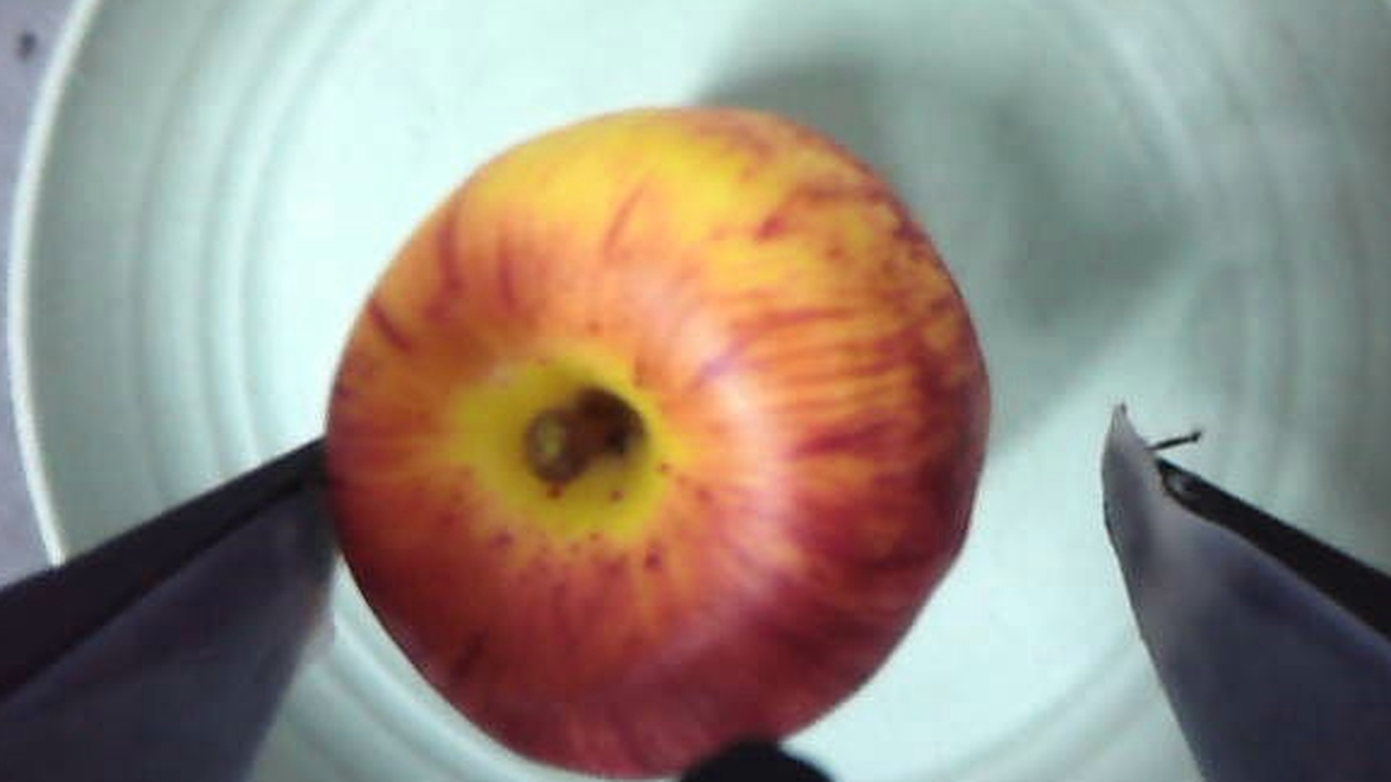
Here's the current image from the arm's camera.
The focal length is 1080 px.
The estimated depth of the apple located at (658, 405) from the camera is 9.7 cm.
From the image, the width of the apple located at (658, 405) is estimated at 6.5 cm.
